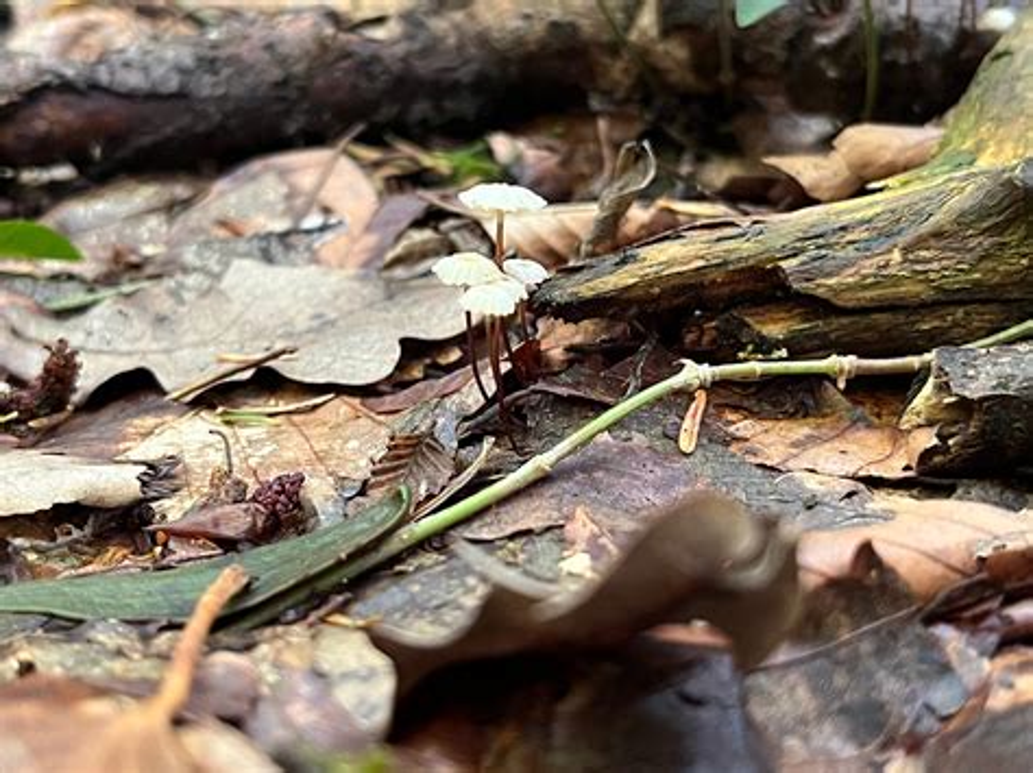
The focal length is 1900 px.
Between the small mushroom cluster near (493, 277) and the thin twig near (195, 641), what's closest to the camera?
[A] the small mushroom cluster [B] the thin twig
B
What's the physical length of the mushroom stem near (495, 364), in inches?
0.5 in.
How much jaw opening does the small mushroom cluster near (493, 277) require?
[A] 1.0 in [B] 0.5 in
B
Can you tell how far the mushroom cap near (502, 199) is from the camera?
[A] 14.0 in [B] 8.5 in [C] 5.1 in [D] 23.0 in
B
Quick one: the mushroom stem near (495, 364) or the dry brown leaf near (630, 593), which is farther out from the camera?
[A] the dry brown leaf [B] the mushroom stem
B
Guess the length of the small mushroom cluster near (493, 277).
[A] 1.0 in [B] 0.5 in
A
